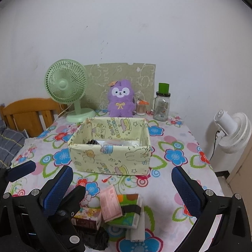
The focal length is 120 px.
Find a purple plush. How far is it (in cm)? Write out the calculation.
Pixel: (120, 98)
Edge pixels: (107, 98), (134, 98)
Apparent size = 134 - 107 = 27 px
Actual size ≈ 13.7 cm
Distance = focal length · actual size / apparent size = 120 · 13.7 / 27 = 60.9 cm
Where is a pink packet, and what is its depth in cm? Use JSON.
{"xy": [110, 203], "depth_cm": 21.0}
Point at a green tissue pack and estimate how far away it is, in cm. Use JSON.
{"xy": [128, 215], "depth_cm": 17.8}
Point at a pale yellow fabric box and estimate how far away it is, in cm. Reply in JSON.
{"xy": [111, 158], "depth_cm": 26.8}
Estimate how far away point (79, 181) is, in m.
0.285
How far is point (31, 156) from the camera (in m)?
0.355
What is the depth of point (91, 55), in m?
0.572
